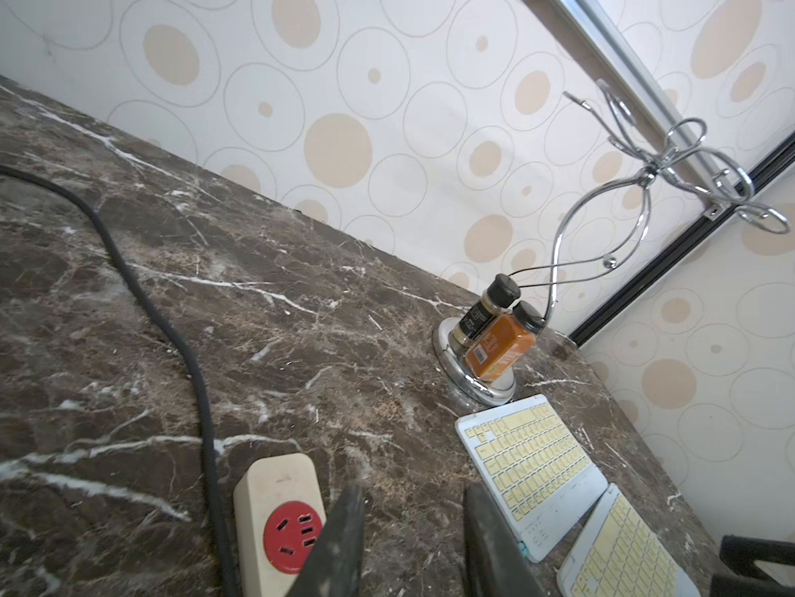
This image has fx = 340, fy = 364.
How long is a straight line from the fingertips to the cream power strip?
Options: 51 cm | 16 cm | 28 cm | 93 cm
16 cm
